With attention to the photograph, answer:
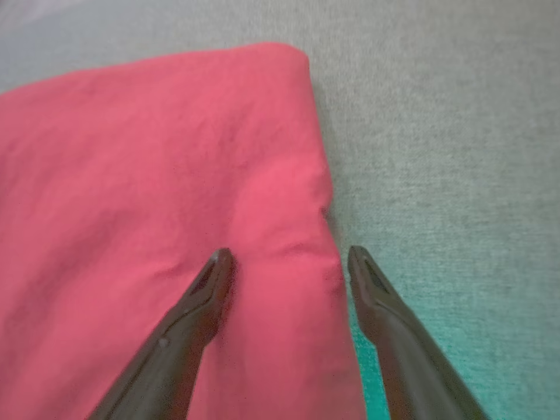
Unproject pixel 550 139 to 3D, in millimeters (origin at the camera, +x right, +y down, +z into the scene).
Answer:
(111, -29, 114)

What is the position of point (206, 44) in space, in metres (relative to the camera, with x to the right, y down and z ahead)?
(-0.050, -0.113, 0.203)

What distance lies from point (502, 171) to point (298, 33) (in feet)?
0.450

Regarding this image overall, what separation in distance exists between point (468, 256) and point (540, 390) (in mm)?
48

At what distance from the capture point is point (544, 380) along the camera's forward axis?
8.5cm

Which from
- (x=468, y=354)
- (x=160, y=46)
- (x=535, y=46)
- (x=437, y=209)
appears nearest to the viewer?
(x=468, y=354)

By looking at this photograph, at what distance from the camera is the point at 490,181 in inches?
4.46

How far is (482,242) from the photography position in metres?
0.105

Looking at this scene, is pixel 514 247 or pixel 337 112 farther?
pixel 337 112

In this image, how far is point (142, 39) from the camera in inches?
8.95

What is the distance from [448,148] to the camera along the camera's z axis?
123mm

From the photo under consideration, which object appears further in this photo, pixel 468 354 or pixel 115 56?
pixel 115 56

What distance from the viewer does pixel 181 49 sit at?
210 mm

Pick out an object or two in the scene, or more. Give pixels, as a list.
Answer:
- red cloth (116, 205)

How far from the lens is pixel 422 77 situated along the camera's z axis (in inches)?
5.61

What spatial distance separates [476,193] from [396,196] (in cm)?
3.1

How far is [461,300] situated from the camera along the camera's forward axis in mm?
100

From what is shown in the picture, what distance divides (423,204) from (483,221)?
0.023 meters
